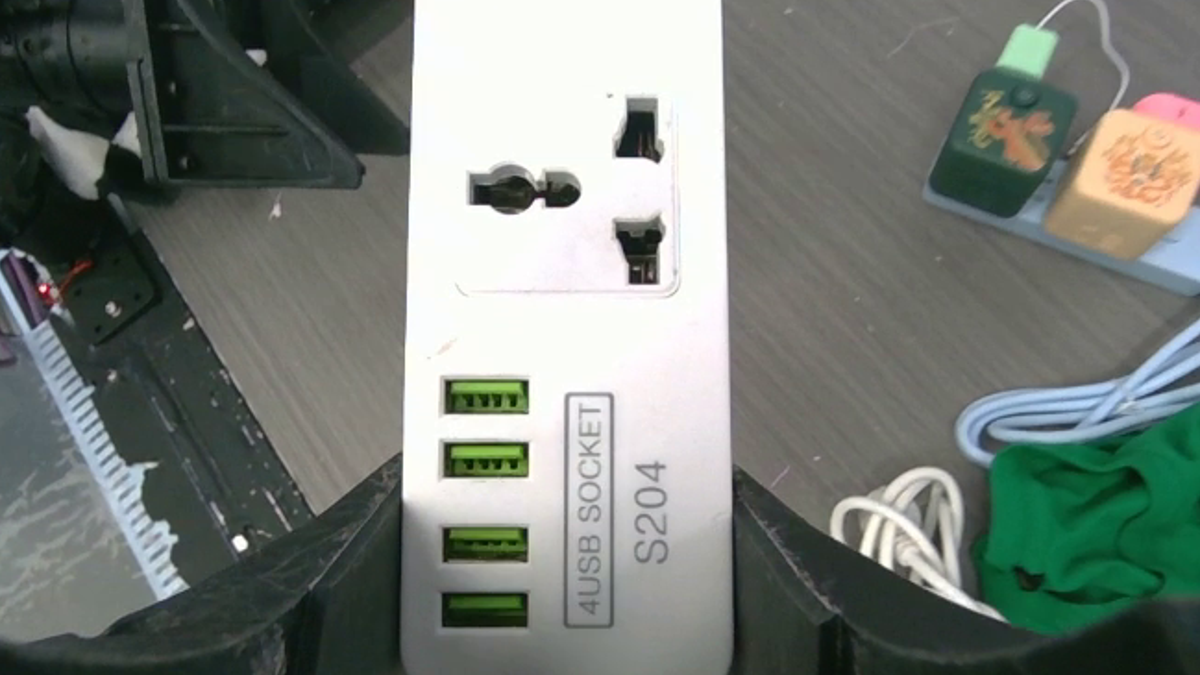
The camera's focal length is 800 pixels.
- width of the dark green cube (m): 0.057
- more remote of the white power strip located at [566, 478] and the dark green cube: dark green cube
